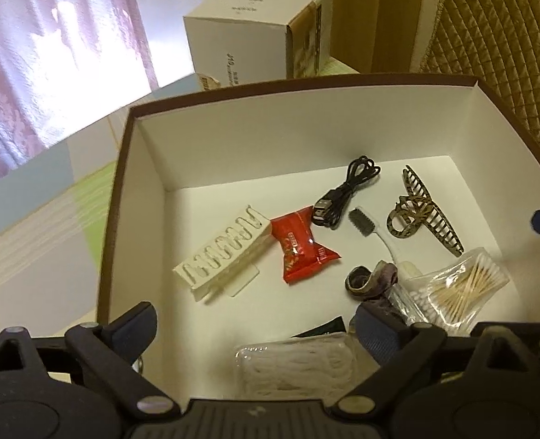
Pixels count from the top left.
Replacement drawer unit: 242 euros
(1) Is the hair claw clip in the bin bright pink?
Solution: No, the claw clip is brown.
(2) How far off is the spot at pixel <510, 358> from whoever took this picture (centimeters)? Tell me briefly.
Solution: Estimated at 7.1cm.
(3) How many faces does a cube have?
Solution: Six faces
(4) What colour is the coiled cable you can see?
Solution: The coiled cable is black.
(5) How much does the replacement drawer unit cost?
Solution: 242 euros
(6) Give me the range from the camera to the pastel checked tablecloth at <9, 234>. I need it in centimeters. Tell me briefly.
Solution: It's roughly 33.8cm from the lens.
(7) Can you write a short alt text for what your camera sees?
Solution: A white bin with a dark rim holds assorted small household items, with a black gripper in the foreground.
